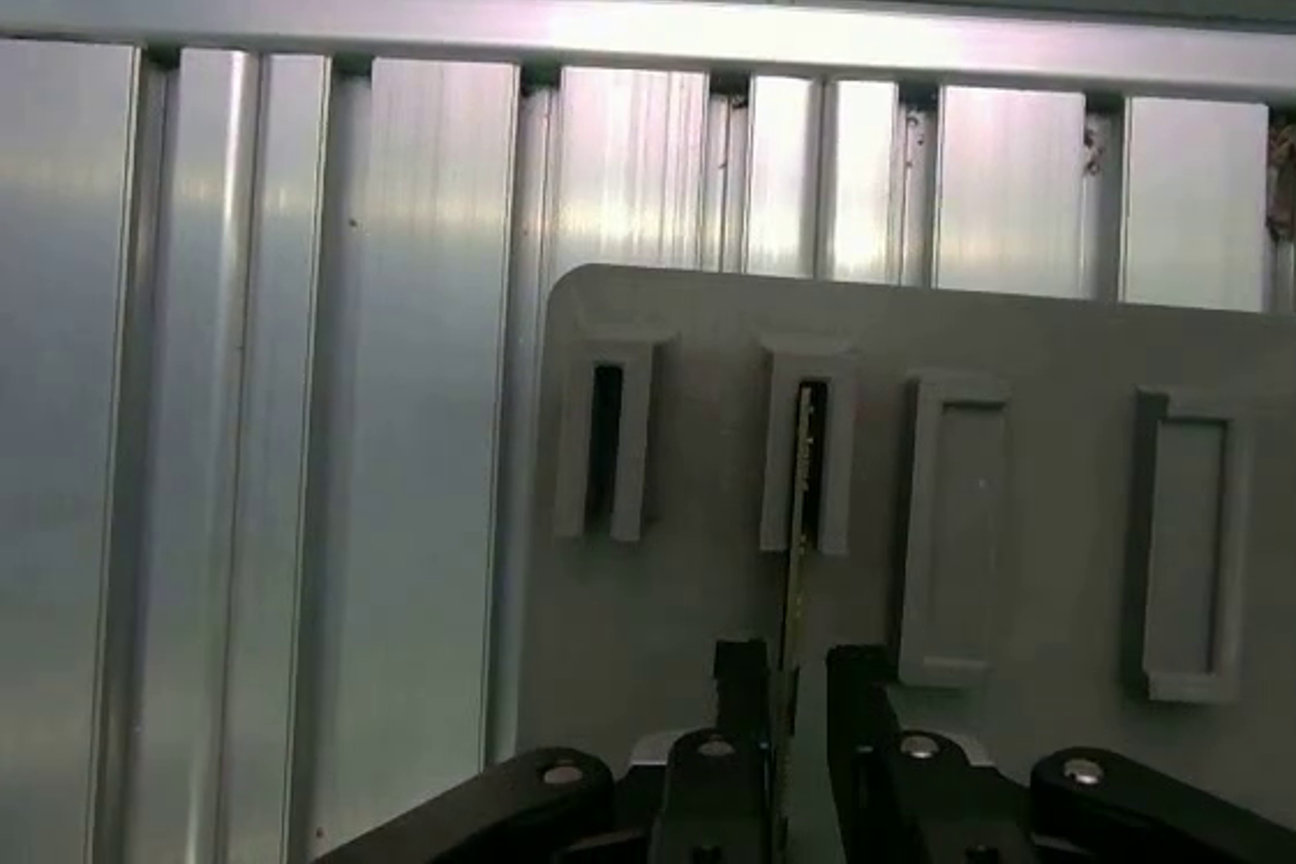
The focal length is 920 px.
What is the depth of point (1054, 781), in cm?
10.2
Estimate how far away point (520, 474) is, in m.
0.191
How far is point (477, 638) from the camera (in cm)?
18.8
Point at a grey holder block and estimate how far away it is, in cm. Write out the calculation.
Location: (1193, 437)
Edge pixels: (1178, 700), (1197, 393)
Apparent size = √((1197 − 1178)² + (700 − 393)²) = 308 px
Real size ≈ 5.8 cm
Depth = focal length × real size / apparent size = 920 × 5.8 / 308 = 17.3 cm
